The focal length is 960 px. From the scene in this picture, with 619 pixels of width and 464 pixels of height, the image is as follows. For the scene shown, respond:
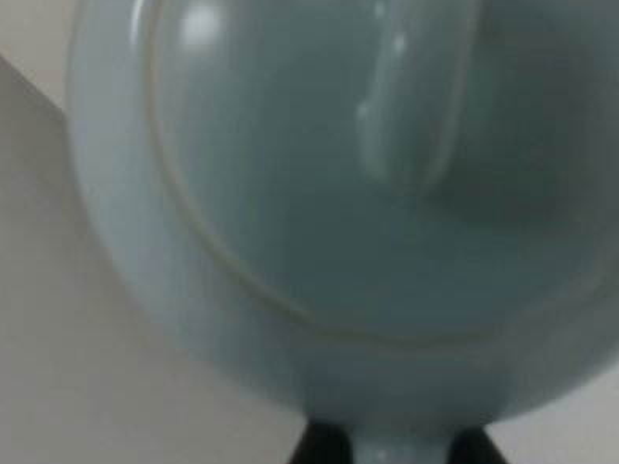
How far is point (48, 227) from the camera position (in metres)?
0.393

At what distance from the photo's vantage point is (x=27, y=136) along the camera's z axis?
1.260 ft

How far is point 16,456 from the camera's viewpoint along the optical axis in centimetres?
38.7

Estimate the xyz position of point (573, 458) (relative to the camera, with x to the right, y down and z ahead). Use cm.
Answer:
(8.7, 7.5, 31.8)

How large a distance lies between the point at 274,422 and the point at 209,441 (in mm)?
27

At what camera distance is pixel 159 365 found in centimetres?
39.5

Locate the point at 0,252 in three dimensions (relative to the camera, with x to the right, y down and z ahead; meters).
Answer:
(-0.122, 0.008, 0.392)

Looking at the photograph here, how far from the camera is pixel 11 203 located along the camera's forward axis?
0.392 meters

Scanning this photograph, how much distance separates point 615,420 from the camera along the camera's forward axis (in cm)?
29.3

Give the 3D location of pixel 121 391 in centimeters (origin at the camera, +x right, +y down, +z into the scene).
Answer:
(-7.5, 6.4, 39.4)

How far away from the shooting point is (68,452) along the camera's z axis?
39.0 centimetres

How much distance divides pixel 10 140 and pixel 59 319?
0.241 feet

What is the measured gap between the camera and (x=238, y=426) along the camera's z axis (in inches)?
15.53

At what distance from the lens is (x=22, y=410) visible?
389 mm
